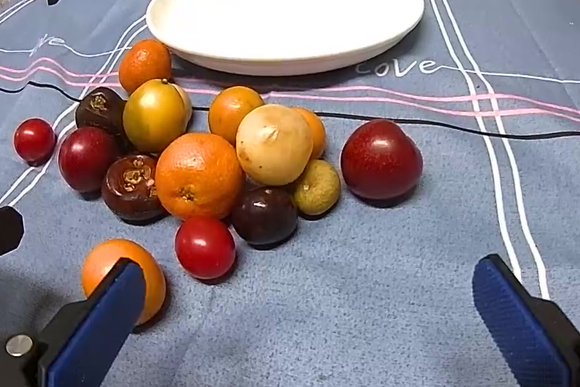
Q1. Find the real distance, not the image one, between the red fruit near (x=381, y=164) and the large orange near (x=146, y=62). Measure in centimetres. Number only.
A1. 18.7

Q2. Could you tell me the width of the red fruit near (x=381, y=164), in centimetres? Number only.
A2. 3.9

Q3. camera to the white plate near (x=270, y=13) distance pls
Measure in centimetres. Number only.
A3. 37.1

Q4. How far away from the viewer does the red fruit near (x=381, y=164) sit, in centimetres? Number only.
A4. 18.8

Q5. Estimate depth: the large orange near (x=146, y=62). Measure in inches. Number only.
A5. 10.5

